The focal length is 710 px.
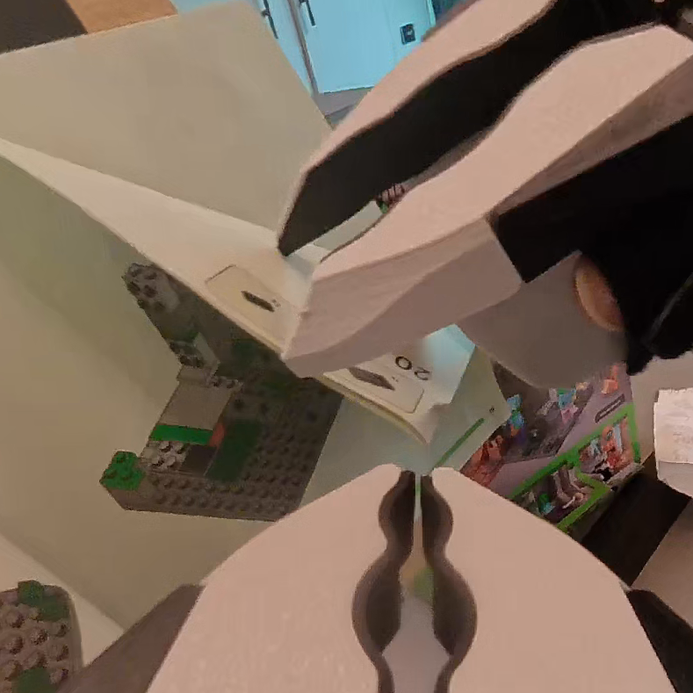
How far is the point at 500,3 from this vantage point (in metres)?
0.178

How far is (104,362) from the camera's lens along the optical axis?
20.4 centimetres

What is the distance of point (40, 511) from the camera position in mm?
180

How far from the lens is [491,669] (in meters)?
0.074
